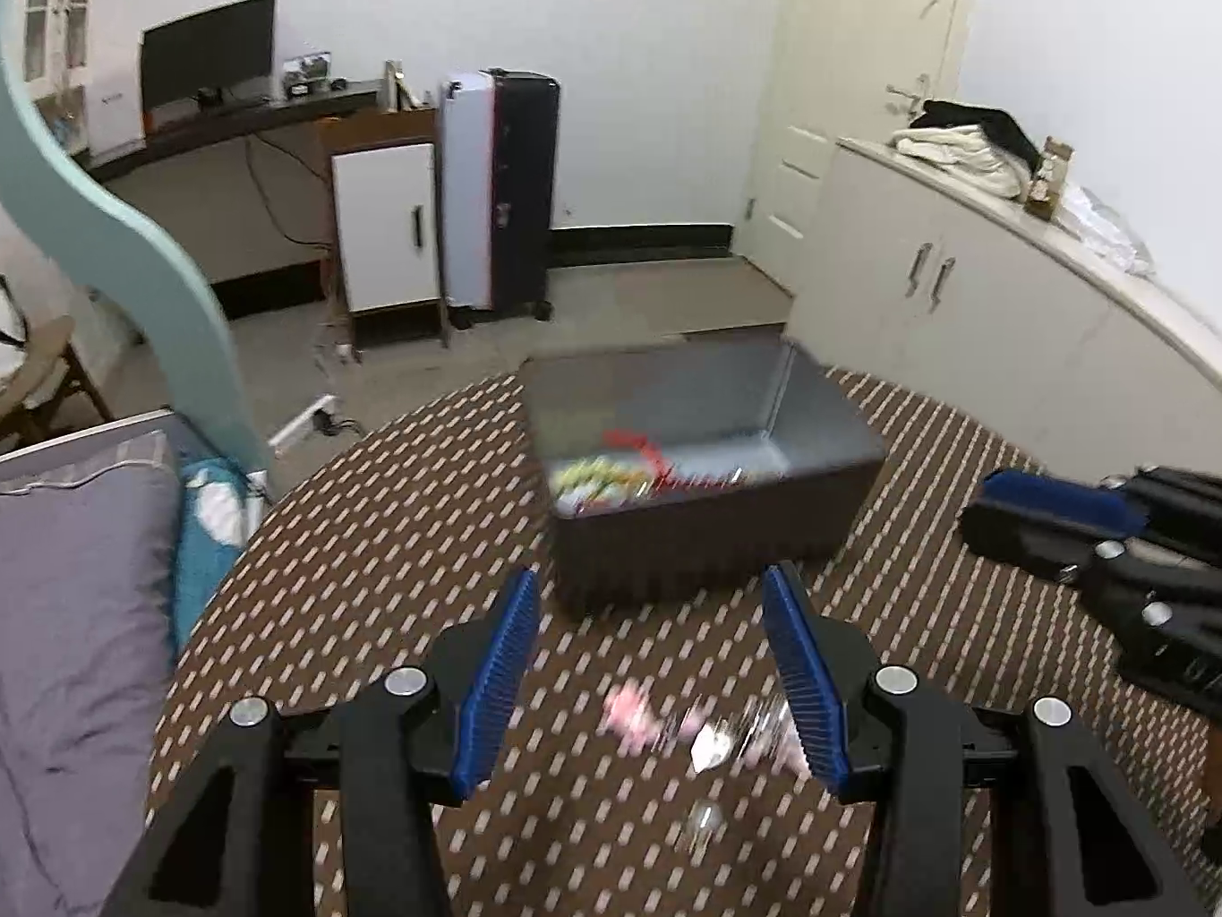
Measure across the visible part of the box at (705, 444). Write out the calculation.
Physical size ≈ 11.4 cm
Edge pixels: (693, 341), (723, 584)
Apparent size = √((723 - 693)² + (584 - 341)²) = 245 px
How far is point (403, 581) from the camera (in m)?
0.215
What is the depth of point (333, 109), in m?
1.064
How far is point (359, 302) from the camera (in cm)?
136.8
